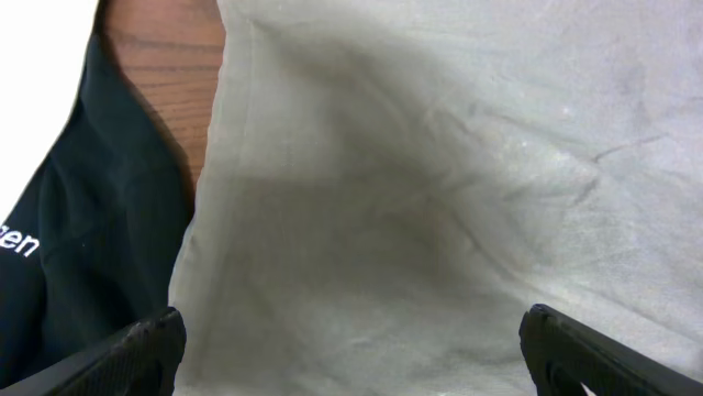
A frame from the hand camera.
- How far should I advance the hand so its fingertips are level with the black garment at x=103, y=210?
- The black garment at x=103, y=210 is 8.6 cm ahead.
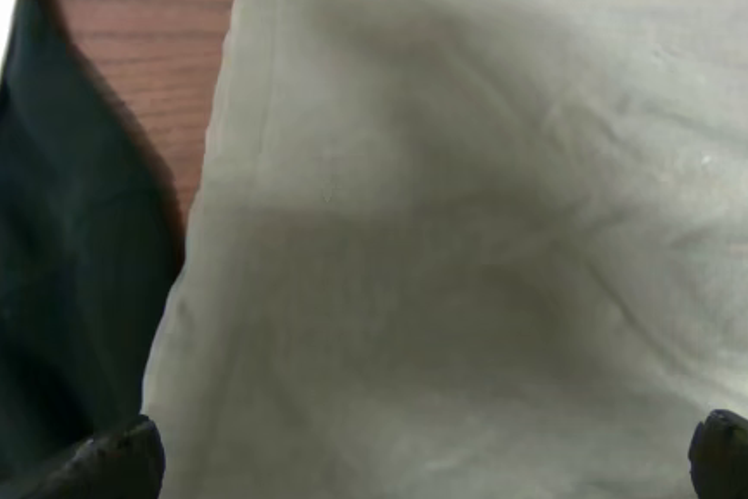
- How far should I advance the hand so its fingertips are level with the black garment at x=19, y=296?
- The black garment at x=19, y=296 is 7.7 cm ahead.
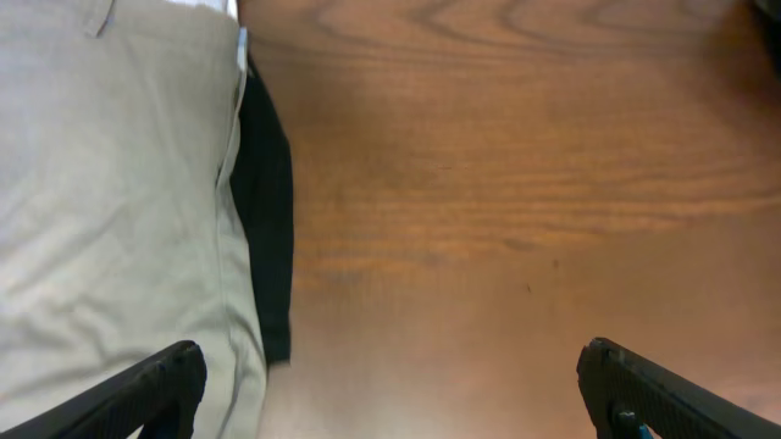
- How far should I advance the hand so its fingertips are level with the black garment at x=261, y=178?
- The black garment at x=261, y=178 is 23.3 cm ahead.
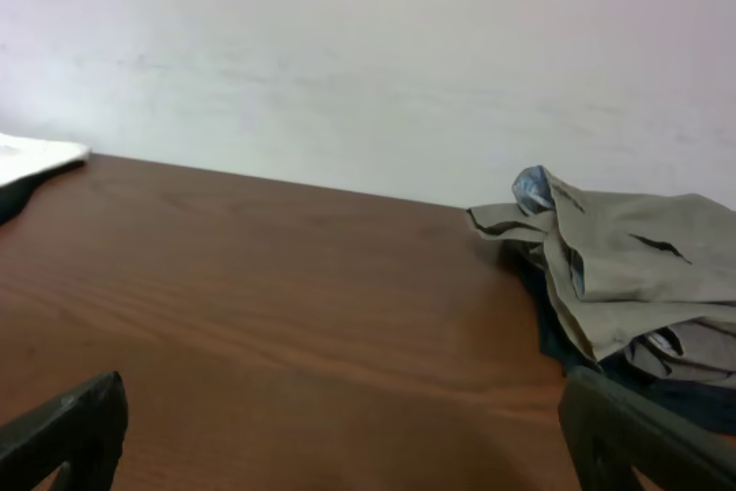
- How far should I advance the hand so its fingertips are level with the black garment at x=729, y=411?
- The black garment at x=729, y=411 is 15.8 cm ahead.
